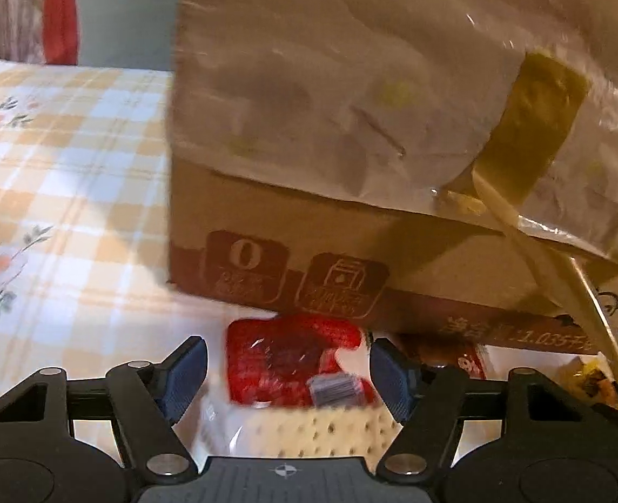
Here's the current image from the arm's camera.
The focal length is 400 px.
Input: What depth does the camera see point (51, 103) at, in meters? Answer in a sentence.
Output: Point (51, 103) sits 0.284 meters from the camera.
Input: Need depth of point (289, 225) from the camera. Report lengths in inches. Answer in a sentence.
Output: The range from the camera to point (289, 225) is 6.1 inches.
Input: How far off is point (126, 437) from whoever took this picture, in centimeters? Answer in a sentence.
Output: Relative to the camera, point (126, 437) sits at a depth of 6.4 centimeters.
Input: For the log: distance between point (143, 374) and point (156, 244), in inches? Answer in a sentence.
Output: Measured in 3D, the distance from point (143, 374) to point (156, 244) is 5.1 inches.
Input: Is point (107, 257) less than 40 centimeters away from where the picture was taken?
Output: Yes
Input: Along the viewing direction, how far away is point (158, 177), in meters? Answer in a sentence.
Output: Measured from the camera, point (158, 177) is 0.249 meters away.
